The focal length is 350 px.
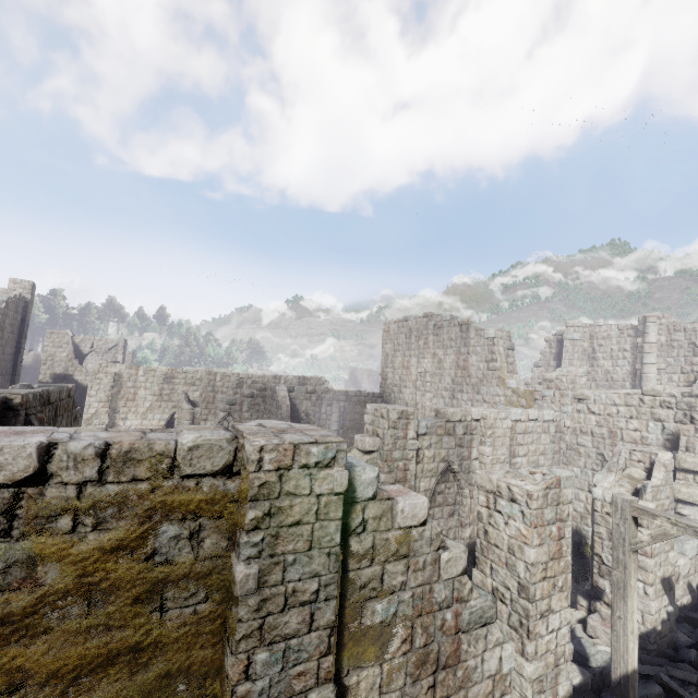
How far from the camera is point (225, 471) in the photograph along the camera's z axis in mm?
4215

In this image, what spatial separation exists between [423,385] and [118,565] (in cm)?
2214

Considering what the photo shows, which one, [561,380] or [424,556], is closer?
[424,556]

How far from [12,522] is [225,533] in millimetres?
1993

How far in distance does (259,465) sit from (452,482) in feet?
35.4

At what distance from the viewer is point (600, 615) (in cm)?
909

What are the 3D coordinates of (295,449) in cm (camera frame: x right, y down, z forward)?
(-67, 125, 432)

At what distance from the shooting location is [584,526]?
15.0 m

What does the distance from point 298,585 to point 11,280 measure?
32.4m

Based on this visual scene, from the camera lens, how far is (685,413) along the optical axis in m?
12.5

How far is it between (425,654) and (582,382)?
14.9 m

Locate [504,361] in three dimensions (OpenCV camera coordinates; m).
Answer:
(8.87, 0.72, 19.92)

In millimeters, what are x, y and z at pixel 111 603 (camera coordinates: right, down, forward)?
(-2465, 2647, 3627)

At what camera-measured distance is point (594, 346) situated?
24.0 metres

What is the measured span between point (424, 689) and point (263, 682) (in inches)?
122

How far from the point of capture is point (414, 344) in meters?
26.4

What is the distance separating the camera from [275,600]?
4.13 metres

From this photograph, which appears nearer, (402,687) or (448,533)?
(402,687)

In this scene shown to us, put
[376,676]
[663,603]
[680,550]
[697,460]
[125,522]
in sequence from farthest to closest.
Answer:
1. [697,460]
2. [680,550]
3. [663,603]
4. [376,676]
5. [125,522]

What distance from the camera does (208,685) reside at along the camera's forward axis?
4016mm

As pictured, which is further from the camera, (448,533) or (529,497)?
(448,533)

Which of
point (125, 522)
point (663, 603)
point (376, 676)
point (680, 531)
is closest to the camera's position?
point (125, 522)

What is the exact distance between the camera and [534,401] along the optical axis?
17391 millimetres
